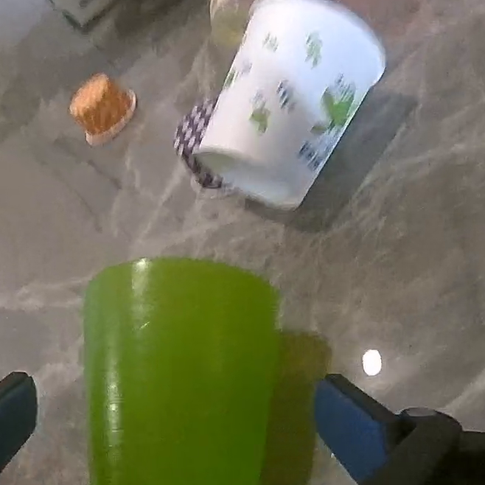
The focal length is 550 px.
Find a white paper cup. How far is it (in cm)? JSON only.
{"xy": [307, 61], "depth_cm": 22.4}
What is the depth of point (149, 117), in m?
0.388
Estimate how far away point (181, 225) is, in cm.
30.5
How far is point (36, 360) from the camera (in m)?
0.319
